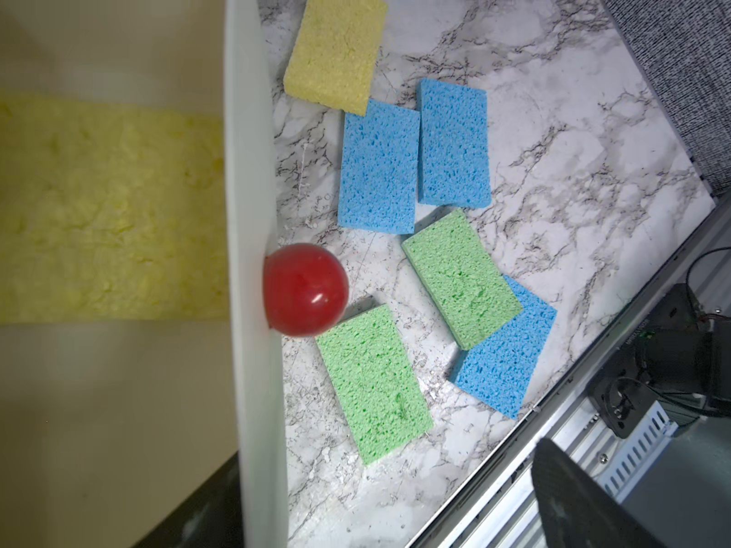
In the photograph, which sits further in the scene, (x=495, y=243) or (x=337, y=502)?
(x=495, y=243)

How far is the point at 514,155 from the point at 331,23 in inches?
8.85

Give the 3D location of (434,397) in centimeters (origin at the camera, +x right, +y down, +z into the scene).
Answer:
(6.9, 11.4, 29.5)

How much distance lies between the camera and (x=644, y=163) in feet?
1.207

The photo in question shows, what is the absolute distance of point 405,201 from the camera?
0.296m

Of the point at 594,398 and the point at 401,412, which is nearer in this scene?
the point at 401,412

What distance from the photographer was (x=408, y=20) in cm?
32.5

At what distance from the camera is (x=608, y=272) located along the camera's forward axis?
34.2cm

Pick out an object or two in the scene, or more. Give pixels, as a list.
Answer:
- yellow sticky note [79,204]

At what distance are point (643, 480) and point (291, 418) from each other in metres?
0.404

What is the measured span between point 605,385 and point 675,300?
0.477 ft

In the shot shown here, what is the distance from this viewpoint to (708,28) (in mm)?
361

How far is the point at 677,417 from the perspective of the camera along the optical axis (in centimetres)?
33.3

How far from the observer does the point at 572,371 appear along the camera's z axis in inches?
12.67

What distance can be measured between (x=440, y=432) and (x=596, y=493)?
257 millimetres

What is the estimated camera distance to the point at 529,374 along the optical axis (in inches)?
11.67

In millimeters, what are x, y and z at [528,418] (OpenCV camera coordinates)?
(176, 145, 311)

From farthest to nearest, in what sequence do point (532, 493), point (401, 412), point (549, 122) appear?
1. point (549, 122)
2. point (401, 412)
3. point (532, 493)
